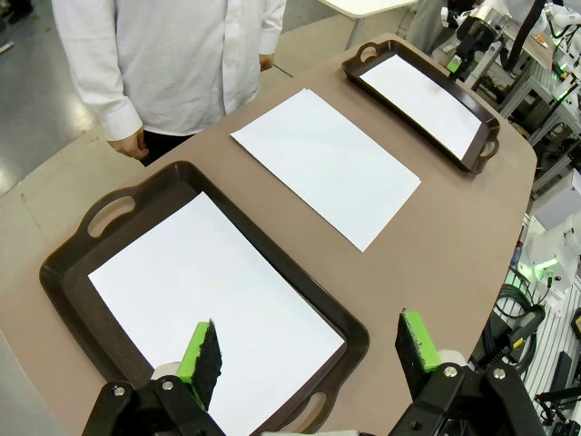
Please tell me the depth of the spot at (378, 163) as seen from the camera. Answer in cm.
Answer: Approx. 59.2 cm
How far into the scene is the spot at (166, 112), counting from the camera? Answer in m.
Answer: Approx. 0.616 m
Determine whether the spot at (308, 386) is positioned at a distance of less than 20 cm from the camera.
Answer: No
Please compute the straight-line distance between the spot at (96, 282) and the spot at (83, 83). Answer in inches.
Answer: Approx. 13.1 in
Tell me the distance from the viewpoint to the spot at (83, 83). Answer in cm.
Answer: Approx. 44.5 cm
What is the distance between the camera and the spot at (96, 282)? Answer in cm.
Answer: Approx. 38.6 cm
